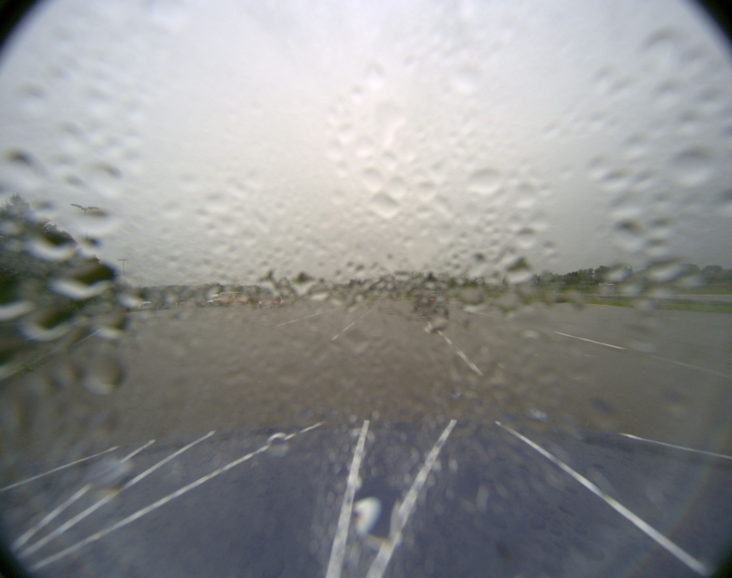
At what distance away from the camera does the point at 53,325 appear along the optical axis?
13325 millimetres

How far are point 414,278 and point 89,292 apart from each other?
196 feet

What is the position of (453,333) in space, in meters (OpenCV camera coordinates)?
(3.14, 1.52, 9.43)

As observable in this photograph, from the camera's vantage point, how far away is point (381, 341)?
838cm

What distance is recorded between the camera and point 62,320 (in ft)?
47.3

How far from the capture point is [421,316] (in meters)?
15.7

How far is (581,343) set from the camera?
23.3ft

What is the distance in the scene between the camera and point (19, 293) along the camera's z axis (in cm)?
1013

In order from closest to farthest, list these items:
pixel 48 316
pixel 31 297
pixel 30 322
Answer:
pixel 30 322 → pixel 31 297 → pixel 48 316

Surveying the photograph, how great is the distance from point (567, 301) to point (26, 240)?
3280 cm

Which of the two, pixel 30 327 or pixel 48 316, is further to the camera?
pixel 48 316

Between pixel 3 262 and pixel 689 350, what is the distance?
23874mm

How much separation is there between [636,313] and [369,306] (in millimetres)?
19681

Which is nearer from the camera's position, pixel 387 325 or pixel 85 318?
pixel 387 325

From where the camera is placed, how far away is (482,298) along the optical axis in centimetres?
2936

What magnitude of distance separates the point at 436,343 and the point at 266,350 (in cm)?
507

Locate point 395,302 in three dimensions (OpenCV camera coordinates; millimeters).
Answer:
(3640, 1344, 33276)

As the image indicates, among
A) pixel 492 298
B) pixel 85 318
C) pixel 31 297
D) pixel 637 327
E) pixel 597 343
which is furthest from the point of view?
pixel 492 298

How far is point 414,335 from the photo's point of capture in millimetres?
9254

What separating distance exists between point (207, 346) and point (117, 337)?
5763 millimetres

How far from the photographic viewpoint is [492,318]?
13547 mm

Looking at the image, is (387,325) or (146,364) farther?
(387,325)

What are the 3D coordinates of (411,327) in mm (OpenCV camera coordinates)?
(1871, 1530, 11048)
